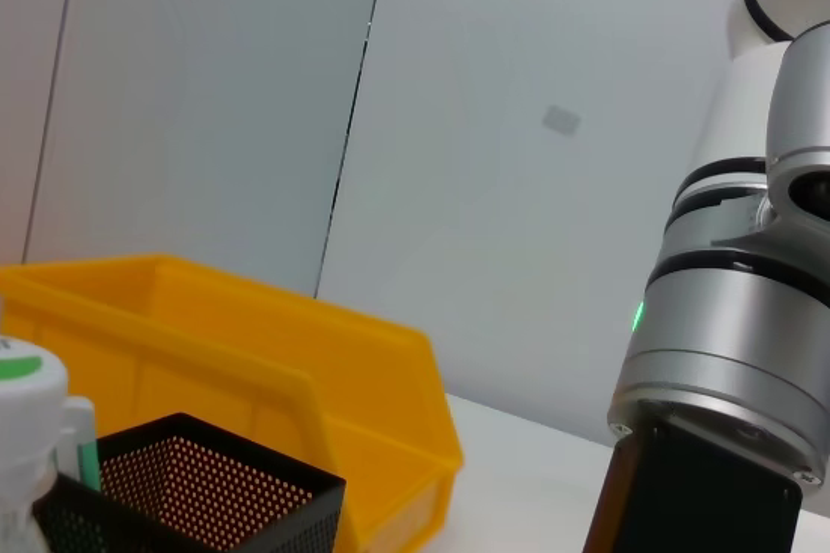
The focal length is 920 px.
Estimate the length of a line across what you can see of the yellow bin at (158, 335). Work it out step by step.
Real size ≈ 23.9 cm
Edge pixels: (5, 332), (457, 470)
Size in pixels = √((457 - 5)² + (470 - 332)²) = 473 px
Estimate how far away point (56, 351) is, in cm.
44.0
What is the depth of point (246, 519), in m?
0.323
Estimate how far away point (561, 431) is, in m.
0.789
